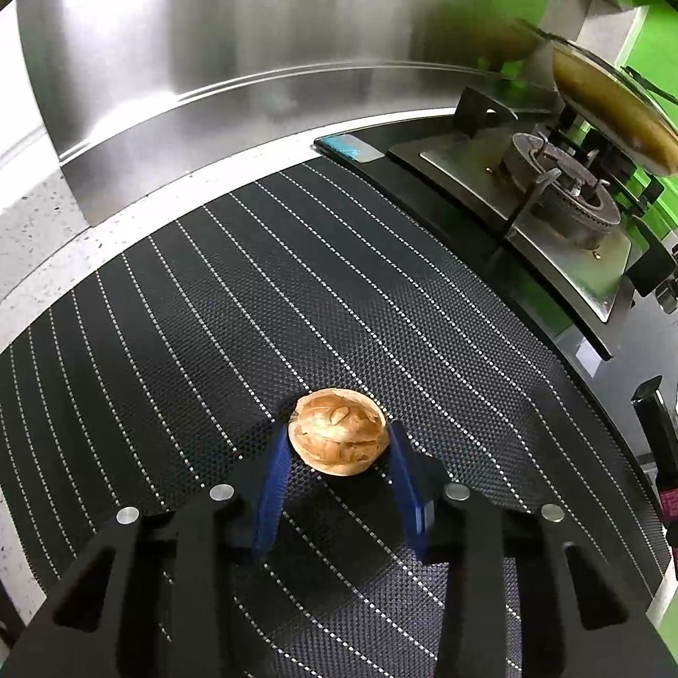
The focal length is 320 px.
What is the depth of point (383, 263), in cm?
16.9
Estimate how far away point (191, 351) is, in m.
0.137
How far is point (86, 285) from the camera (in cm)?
14.5
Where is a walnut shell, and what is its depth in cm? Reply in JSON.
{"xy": [336, 427], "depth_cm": 11.7}
